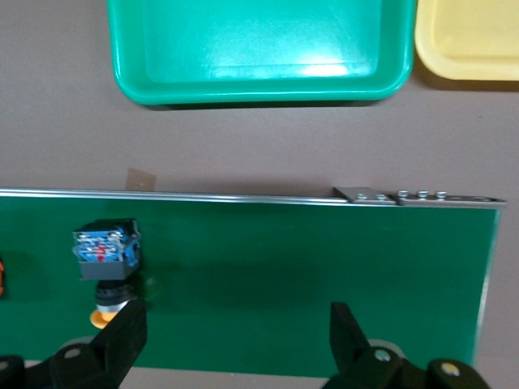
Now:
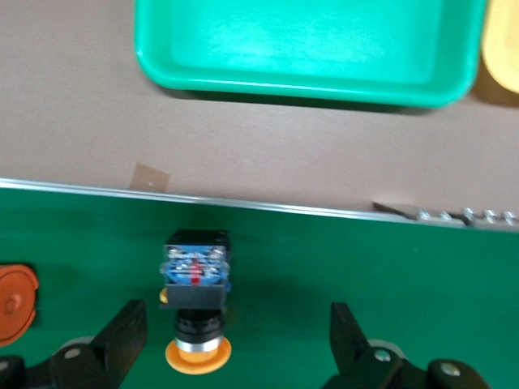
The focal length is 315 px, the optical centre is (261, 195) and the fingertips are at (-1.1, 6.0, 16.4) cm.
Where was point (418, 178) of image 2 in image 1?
[373, 161]
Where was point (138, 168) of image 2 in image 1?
[130, 171]
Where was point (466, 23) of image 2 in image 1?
[400, 18]
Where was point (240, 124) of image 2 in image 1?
[211, 128]
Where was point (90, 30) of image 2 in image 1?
[79, 60]
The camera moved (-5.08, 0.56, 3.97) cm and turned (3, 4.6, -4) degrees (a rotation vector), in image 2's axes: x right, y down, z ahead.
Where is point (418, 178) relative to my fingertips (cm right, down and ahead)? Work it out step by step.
Same point in image 1: (373, 161)
Lens distortion: small
With the camera's turn undone = (373, 161) rotated by (-3, -4.6, 4) degrees = (346, 185)
Shift in x = 346 - 418 = -72 px
Pixels from centre = 346 - 261 = 85 px
Depth = (focal length * move right - pixels from centre * move ahead) / shift = (315 * (-5.08) - 85 * 3.97) / (-72) = (-1600.2 - 337.45) / (-72) = -1937.65 / (-72) = 26.9 cm
Right of the camera = (x - centre x) * depth / focal length = (418 - 261) * 26.9 / 315 = 13.4 cm
Down from the camera = (y - centre y) * depth / focal length = (178 - 195) * 26.9 / 315 = -1.5 cm
From the fingertips = (right, down, depth) - fingertips = (13.4, -1.5, 26.9) - (-1.1, 6.0, 16.4) = (14.5, -7.5, 10.5) cm
Is that point where the fingertips would close? no
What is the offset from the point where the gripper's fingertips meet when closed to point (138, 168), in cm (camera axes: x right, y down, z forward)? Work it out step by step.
Same point in image 1: (130, 171)
Lens distortion: small
With the camera's turn undone = (130, 171) rotated by (-3, -4.6, 4) degrees = (101, 177)
Shift in x = 101 - 138 = -37 px
Pixels from centre = 101 - 261 = -160 px
Depth = (focal length * move right - pixels from centre * move ahead) / shift = (315 * (-5.08) - (-160) * 3.97) / (-37) = (-1600.2 - (-635.2)) / (-37) = -965 / (-37) = 26.1 cm
Right of the camera = (x - centre x) * depth / focal length = (138 - 261) * 26.1 / 315 = -10.2 cm
Down from the camera = (y - centre y) * depth / focal length = (168 - 195) * 26.1 / 315 = -2.2 cm
From the fingertips = (right, down, depth) - fingertips = (-10.2, -2.2, 26.1) - (-1.1, 6.0, 16.4) = (-9.1, -8.2, 9.7) cm
Is that point where the fingertips would close? no
